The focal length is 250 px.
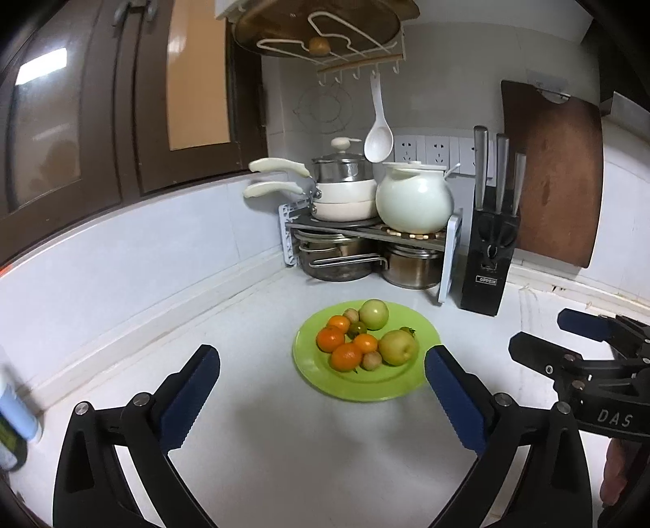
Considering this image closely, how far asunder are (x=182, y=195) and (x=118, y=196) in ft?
0.466

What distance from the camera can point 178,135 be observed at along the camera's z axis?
1.376ft

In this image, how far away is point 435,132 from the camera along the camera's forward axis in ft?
1.592

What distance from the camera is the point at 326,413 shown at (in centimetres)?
27.3

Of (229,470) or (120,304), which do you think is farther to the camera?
(120,304)

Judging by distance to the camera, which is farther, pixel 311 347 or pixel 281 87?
pixel 281 87

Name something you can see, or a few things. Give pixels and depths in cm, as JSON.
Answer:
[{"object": "white countertop", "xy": [252, 439], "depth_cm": 23.9}]

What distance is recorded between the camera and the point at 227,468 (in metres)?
0.199

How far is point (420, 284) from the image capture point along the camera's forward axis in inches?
20.07

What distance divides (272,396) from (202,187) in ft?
1.361

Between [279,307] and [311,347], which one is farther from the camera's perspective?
[279,307]

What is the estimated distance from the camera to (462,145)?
1.506 ft

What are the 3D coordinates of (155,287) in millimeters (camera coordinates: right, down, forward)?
(-321, 23, 404)

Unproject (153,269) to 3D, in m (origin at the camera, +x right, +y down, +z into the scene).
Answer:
(-0.318, -0.012, 0.395)

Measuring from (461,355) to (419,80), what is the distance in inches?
23.96

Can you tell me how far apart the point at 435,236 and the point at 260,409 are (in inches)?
16.00

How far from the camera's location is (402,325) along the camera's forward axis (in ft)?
1.306

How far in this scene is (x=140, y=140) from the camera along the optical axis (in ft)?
1.140
